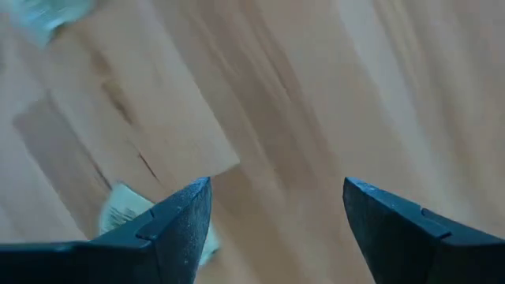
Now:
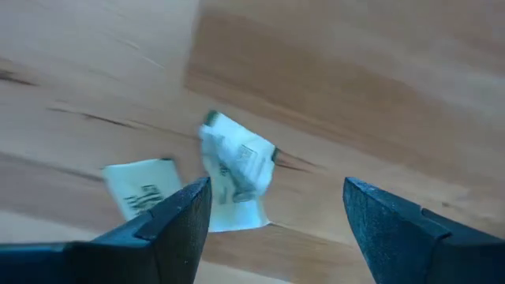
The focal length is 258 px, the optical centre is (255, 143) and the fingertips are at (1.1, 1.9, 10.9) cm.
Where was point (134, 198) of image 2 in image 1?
[119, 213]
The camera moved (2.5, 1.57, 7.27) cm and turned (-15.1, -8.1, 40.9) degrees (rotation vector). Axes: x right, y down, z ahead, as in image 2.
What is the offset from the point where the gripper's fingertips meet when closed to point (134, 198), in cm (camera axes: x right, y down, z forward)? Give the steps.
Same point in image 1: (119, 213)
Lens distortion: small
Without the rotation = (119, 213) rotated by (15.1, 8.1, -40.9) degrees = (214, 198)
Disparity in x = 214 − 134 = 80 px
Pixels from centre = 214 − 255 = -41 px
Depth = (focal length × move right − pixels from centre × move ahead) / disparity = (258 × 2.5 − (-41) × 7.27) / 80 = (645 − (-298.07)) / 80 = 943.07 / 80 = 11.8 cm
Right of the camera = (x − centre x) × depth / focal length = (134 − 255) × 11.8 / 258 = -5.5 cm
Down from the camera = (y − centre y) × depth / focal length = (198 − 143) × 11.8 / 258 = 2.5 cm
Offset = (right, down, depth) − fingertips = (-5.5, 2.5, 11.8) − (1.1, 1.9, 10.9) = (-6.6, 0.6, 0.9) cm
Would closing now pinch that exact spot? no
